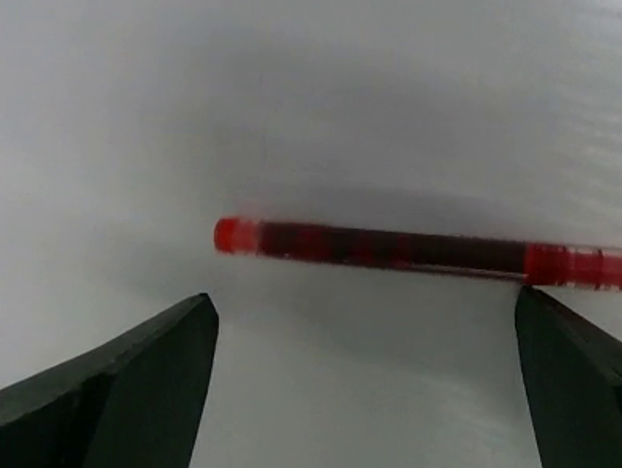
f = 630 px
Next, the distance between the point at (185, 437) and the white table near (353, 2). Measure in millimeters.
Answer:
103 millimeters.
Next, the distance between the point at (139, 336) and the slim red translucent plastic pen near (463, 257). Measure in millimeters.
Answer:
74 millimeters.
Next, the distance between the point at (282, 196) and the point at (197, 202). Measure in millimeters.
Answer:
24 millimeters.
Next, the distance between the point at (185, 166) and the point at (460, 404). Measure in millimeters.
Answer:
97 millimeters.
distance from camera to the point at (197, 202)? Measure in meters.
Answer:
0.171 meters.
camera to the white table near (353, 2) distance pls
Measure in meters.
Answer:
0.146 meters.
